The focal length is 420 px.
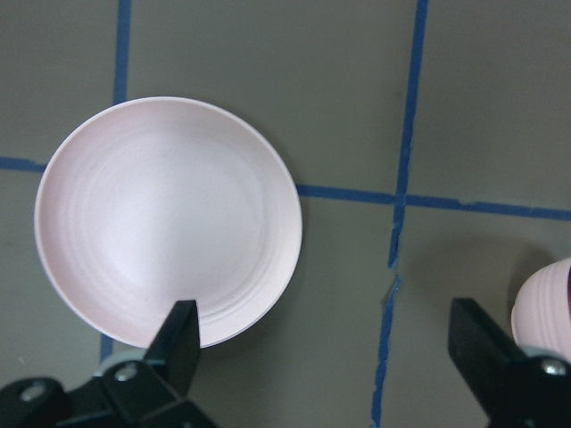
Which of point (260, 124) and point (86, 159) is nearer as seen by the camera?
point (86, 159)

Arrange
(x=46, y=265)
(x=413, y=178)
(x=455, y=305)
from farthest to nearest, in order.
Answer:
(x=413, y=178) > (x=46, y=265) > (x=455, y=305)

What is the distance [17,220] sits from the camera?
33.1 centimetres

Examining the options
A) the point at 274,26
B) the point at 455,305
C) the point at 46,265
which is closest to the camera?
the point at 455,305

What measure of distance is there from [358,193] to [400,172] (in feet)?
0.137

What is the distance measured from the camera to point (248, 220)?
34.4 centimetres

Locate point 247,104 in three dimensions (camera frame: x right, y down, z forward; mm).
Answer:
(-37, -89, 344)

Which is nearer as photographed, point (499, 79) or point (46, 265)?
point (46, 265)

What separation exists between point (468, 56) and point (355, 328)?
0.853 feet

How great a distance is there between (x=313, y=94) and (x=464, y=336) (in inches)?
10.22

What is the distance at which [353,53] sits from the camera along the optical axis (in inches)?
13.84

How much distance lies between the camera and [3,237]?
0.331 metres

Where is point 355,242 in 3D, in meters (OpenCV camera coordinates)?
(0.055, 0.027, 0.367)

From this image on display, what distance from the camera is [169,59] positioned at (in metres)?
0.333

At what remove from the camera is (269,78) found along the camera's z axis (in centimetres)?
34.5

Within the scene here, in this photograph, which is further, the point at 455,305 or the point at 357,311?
the point at 357,311

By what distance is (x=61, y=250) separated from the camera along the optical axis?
31.7 centimetres

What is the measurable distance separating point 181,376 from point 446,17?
36.0cm

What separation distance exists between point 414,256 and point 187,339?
0.280 metres

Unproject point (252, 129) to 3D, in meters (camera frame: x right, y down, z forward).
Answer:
(-0.031, -0.063, 0.320)

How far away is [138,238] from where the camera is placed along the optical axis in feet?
1.099

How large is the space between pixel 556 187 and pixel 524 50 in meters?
0.129

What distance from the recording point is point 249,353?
1.195 ft
